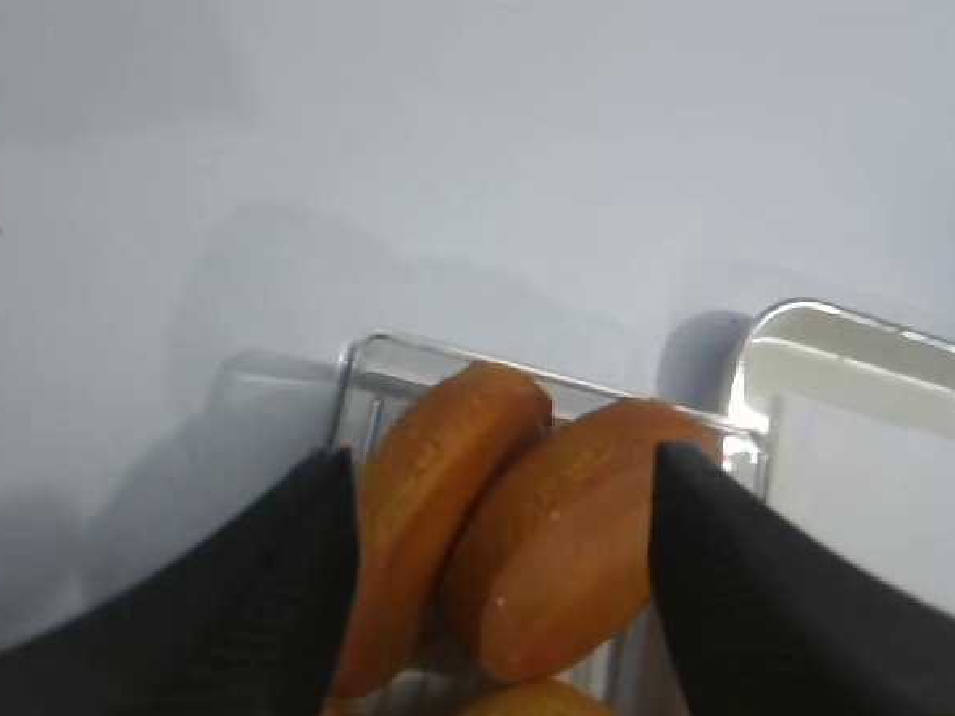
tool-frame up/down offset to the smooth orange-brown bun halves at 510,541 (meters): 0.04 down
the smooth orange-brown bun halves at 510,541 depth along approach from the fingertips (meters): 0.06
